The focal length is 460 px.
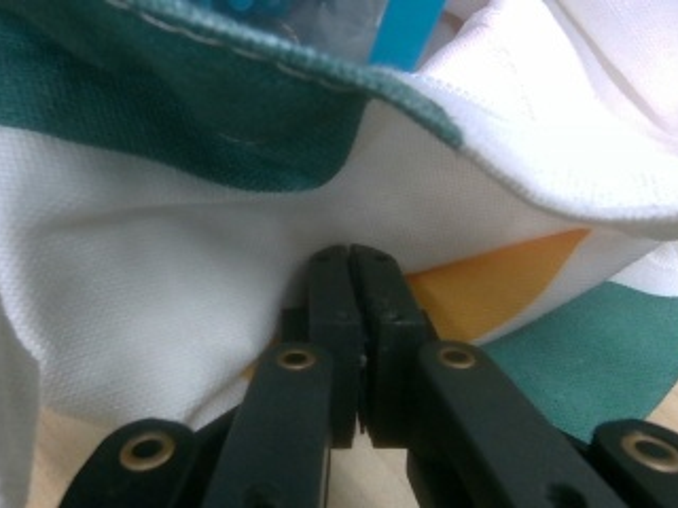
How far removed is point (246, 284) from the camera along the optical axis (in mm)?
105

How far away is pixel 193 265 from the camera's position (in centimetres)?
9.9

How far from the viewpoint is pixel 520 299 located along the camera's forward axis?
0.119m

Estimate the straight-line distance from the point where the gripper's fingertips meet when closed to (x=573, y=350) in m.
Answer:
0.059

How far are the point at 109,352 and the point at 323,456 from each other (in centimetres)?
5.6

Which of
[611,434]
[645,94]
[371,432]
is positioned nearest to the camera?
[611,434]

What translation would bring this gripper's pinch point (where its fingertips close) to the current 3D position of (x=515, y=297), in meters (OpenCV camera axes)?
(0.045, 0.005, 0.009)

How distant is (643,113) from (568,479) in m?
0.180

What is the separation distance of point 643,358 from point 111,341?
0.399 ft

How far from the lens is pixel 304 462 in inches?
2.03

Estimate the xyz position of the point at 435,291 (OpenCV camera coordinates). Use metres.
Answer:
(0.022, 0.009, 0.110)

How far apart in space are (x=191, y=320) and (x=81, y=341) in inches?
0.86

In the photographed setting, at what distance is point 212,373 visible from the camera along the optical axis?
97mm

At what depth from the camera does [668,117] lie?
183mm

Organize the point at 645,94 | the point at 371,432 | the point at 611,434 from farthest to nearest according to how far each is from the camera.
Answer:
the point at 645,94 > the point at 371,432 > the point at 611,434

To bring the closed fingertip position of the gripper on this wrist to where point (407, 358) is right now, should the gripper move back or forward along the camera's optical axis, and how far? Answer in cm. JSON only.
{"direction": "back", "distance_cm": 3.5}

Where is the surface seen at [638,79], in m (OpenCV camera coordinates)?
(0.116, -0.068, 0.187)

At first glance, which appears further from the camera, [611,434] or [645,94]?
[645,94]

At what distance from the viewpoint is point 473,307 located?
10.5 centimetres

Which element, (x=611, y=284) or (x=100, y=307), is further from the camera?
(x=611, y=284)

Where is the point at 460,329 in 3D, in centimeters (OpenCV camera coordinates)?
(2.6, 1.6, 10.0)

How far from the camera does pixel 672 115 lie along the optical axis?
7.20 inches

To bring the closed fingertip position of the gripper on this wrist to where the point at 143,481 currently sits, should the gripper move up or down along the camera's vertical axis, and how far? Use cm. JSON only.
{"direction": "down", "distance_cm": 2.0}

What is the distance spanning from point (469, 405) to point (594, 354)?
70 mm

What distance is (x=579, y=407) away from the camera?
10.6 centimetres

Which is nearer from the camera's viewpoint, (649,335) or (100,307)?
(100,307)

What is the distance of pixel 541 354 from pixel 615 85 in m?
0.130
